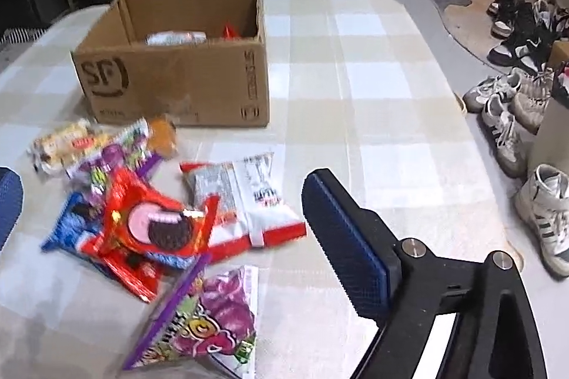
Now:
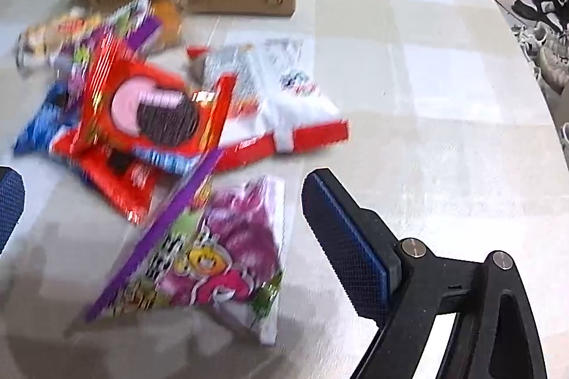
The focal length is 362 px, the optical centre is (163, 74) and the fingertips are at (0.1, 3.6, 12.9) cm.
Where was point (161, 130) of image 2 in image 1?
[165, 239]
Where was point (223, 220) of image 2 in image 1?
[212, 299]
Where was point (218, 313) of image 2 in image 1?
[211, 362]
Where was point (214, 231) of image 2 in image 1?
[207, 307]
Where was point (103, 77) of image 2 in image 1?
[120, 200]
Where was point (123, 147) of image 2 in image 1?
[138, 250]
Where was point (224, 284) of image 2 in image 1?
[215, 343]
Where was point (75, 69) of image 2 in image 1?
[94, 188]
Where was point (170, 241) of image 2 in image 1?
[177, 317]
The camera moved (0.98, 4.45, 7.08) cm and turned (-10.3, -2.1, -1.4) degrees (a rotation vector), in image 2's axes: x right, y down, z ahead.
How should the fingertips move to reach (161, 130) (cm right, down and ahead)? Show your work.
In image 1: (165, 239)
Lens distortion: too large to triangulate
Depth ≈ 18.4 cm
Right of the camera = (x - centre x) * depth / focal length = (161 - 163) * 18.4 / 362 = -0.1 cm
Down from the camera = (y - centre y) * depth / focal length = (130 - 74) * 18.4 / 362 = 2.8 cm
Offset = (right, down, depth) - fingertips = (-0.1, 2.8, 18.4) - (0.1, 3.6, 12.9) = (-0.2, -0.8, 5.5) cm
Between the fingers? no
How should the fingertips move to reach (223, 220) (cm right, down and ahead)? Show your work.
In image 1: (212, 299)
Lens distortion: too large to triangulate
Depth ≈ 16.7 cm
Right of the camera ≈ 2.9 cm
Down from the camera ≈ 7.2 cm
Offset = (right, down, depth) - fingertips = (2.9, 7.2, 16.7) - (0.1, 3.6, 12.9) = (2.8, 3.6, 3.8) cm
Between the fingers? no
